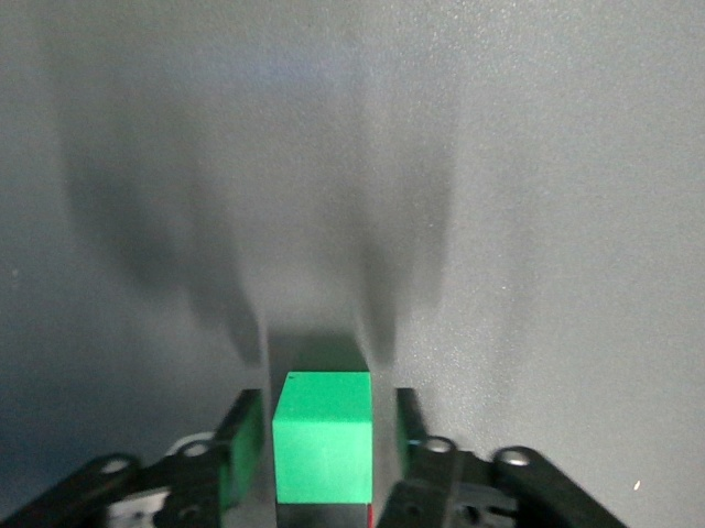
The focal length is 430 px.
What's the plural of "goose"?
Geese
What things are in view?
A green block, black gripper fingers, a grey surface
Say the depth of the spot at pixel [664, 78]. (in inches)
5.7 in
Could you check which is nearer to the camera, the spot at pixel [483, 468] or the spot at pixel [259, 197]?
the spot at pixel [483, 468]
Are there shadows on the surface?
Yes, soft dark shadows fall across the surface.
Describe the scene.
A bright green block sits between two black gripper fingers at the bottom of the view. Behind it is a plain grey, slightly speckled surface with soft shadows stretching across it.
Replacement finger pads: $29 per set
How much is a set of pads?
$29
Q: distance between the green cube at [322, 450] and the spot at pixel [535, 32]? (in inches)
6.1 in
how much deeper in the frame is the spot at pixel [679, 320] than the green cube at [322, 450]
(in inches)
1.2 in
